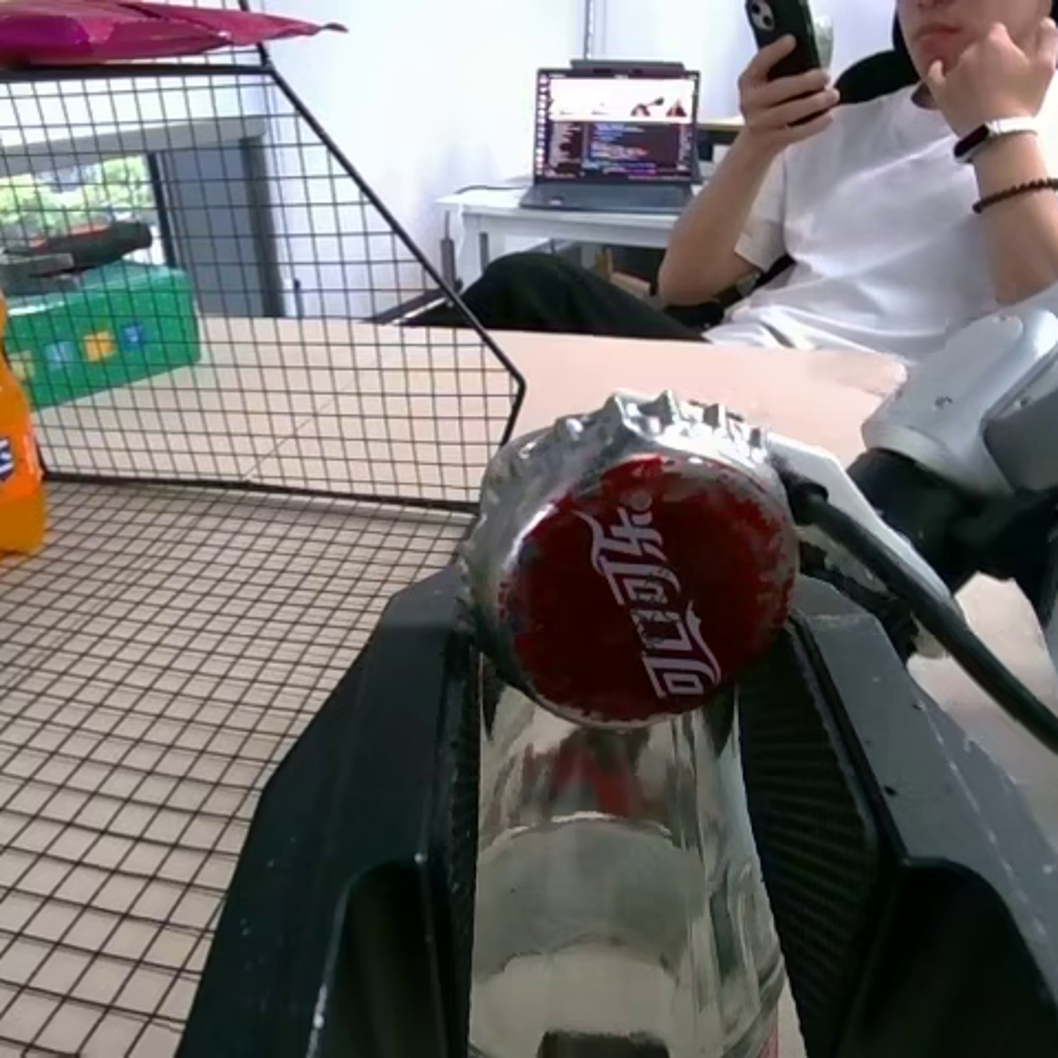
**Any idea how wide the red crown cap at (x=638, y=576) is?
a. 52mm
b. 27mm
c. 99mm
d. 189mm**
b

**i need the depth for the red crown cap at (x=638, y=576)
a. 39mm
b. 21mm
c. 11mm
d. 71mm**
d

